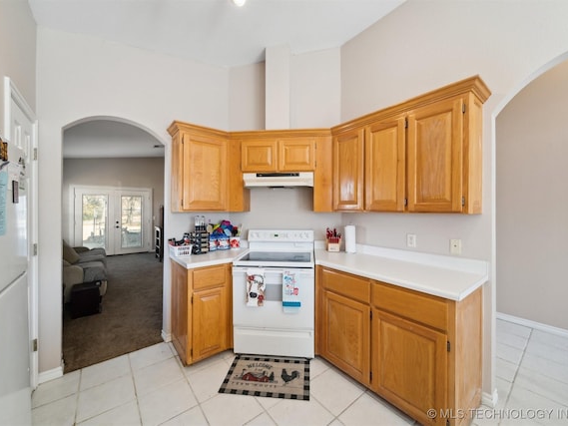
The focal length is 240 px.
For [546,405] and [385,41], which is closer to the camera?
[546,405]

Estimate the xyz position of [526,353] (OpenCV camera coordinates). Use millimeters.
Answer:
(2295, 1329, 2249)

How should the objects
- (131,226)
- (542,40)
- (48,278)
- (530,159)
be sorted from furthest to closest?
(131,226) → (530,159) → (48,278) → (542,40)

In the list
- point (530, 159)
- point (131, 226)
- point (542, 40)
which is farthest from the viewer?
point (131, 226)

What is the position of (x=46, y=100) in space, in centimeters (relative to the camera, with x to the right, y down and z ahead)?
(-209, -100, 222)

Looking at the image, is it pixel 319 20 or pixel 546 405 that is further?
pixel 319 20

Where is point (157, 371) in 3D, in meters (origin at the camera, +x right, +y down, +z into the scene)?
(-1.11, 1.39, 2.18)

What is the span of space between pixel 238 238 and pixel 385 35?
8.48 ft

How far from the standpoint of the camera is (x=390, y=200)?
199 cm

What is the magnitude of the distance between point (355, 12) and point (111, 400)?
12.6ft

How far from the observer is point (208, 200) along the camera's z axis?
2584 millimetres

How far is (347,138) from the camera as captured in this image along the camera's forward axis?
2350 mm

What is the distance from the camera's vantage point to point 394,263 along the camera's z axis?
80.2 inches

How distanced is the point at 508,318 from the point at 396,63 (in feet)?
10.6

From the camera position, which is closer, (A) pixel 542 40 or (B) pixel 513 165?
(A) pixel 542 40

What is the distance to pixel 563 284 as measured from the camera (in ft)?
8.29

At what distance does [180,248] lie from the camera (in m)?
2.38

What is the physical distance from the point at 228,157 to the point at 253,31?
1.29 meters

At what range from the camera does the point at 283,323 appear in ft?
7.27

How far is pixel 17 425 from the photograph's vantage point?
110 centimetres

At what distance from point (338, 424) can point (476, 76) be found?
2375 millimetres

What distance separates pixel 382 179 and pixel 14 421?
2.49 meters

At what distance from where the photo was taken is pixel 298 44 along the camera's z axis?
2732 millimetres
